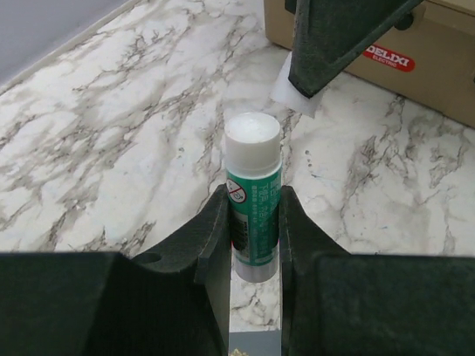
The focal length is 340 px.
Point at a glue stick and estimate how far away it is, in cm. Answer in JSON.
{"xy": [254, 161], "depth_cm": 10.6}
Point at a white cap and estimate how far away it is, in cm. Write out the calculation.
Location: (251, 133)
Edges: (252, 112), (252, 176)
Size in pixels = 176 - 112 = 64 px
True size ≈ 2.0 cm
Distance = focal length * true size / size in pixels = 340 * 2.0 / 64 = 10.6 cm
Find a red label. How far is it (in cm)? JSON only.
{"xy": [384, 55], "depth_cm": 47.1}
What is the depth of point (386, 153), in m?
0.462
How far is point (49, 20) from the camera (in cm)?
55.1
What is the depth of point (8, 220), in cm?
39.2
